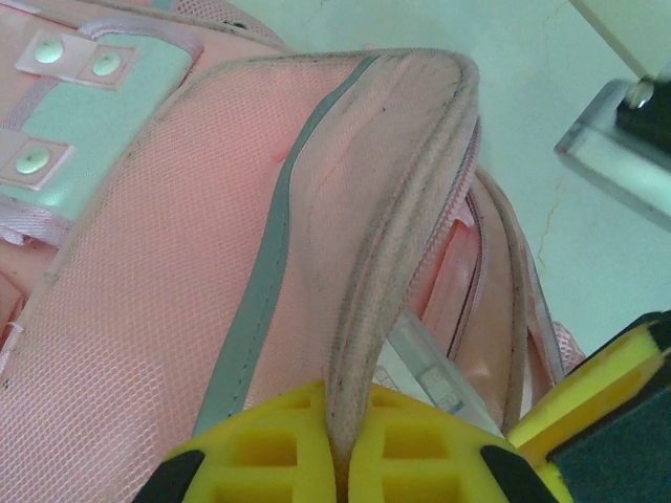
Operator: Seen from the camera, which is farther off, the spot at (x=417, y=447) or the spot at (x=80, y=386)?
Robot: the spot at (x=80, y=386)
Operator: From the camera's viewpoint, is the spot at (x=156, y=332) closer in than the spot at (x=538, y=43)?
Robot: yes
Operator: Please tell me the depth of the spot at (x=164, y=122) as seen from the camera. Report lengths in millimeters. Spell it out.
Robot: one hundred sixty-eight millimetres
